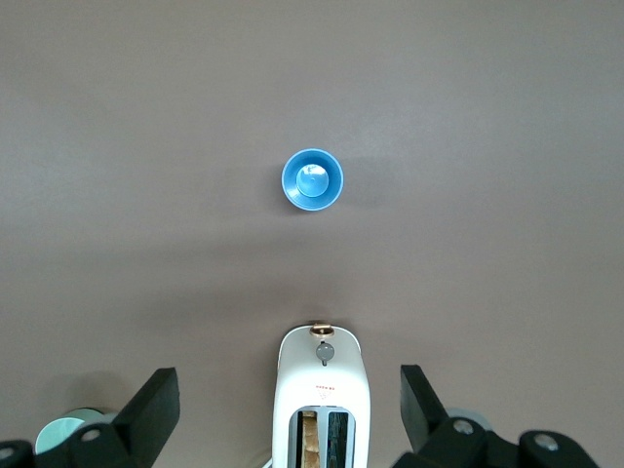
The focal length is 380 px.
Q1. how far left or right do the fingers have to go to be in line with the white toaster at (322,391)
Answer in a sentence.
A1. Lining my fingers up with the white toaster at (322,391) takes a sideways move of 2.4 centimetres right.

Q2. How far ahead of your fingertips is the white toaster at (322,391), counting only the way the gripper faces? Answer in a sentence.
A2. The axial distance from the jaws to the white toaster at (322,391) is 31.1 centimetres.

